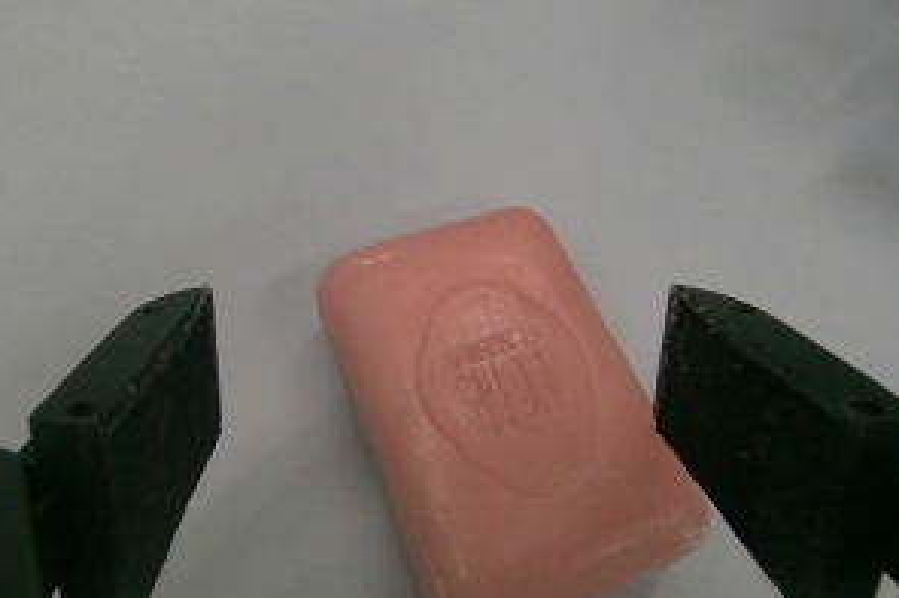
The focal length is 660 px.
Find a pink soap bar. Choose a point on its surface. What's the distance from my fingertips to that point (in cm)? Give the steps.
Where the fingertips would meet: pixel (427, 335), depth ≈ 11.4 cm
Pink soap bar: pixel (548, 496), depth ≈ 11.3 cm
Ahead = object depth - fingertip depth = 11.3 - 11.4 = -0.1 cm
Right of the fingertips ≈ 2.1 cm
Down from the fingertips ≈ 2.8 cm
Distance = sqrt(ahead^2 + right^2 + down^2) = sqrt((-0.1)^2 + 2.1^2 + 2.8^2) = 3.5 cm
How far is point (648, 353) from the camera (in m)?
0.156
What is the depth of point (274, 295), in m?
0.161
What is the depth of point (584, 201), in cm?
17.5
